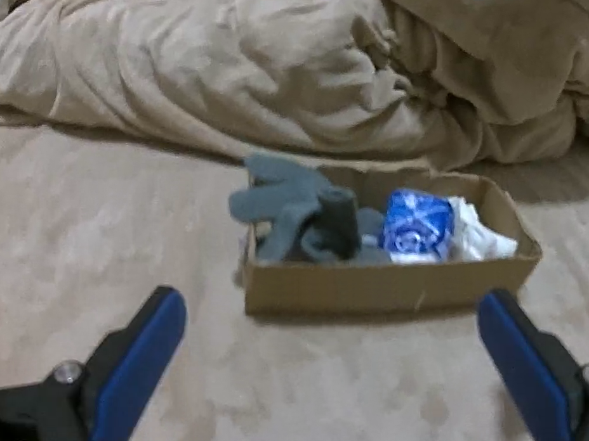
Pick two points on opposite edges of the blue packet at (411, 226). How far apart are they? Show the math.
Actual span: about 6.1 cm
Edge pixels: (384, 222), (452, 233)
Apparent span = sqrt((452 - 384)^2 + (233 - 222)^2) = 69 px
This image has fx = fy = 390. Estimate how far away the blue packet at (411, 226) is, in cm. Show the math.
Distance = focal length * actual span / apparent span = 390 * 6.1 / 69 = 34.5 cm
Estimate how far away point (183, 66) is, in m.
0.435
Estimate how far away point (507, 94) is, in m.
0.459
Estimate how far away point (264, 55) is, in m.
0.431
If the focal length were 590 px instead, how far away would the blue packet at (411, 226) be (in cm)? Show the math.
Distance = focal length * actual span / apparent span = 590 * 6.1 / 69 = 52.2 cm
